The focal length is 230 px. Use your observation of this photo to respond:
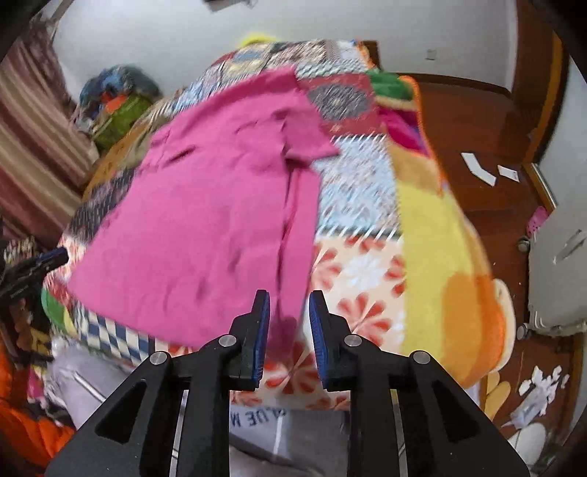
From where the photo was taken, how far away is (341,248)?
0.179 metres

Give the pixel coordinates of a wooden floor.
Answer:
(488, 154)

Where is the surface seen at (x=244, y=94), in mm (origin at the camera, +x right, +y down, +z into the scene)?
(-73, -260, 330)

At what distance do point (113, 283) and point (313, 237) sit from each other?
20.9 cm

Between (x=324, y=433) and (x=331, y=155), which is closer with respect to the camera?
(x=324, y=433)

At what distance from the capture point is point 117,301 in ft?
0.568

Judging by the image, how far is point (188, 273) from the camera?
17.6 centimetres

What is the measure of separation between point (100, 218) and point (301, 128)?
0.455 m

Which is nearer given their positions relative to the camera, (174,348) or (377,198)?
(174,348)

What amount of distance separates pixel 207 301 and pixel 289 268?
0.223ft

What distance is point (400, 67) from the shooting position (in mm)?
1141

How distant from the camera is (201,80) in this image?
0.633m

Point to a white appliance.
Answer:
(558, 279)

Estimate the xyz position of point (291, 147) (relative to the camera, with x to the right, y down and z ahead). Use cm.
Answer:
(0.6, -11.2, 24.9)

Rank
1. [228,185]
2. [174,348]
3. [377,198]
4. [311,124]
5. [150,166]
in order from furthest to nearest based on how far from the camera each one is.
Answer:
1. [150,166]
2. [311,124]
3. [228,185]
4. [377,198]
5. [174,348]

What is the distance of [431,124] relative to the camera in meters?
0.956

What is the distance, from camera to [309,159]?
0.245 m

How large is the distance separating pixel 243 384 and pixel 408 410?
2.20 inches

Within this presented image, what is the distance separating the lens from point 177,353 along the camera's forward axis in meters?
0.146
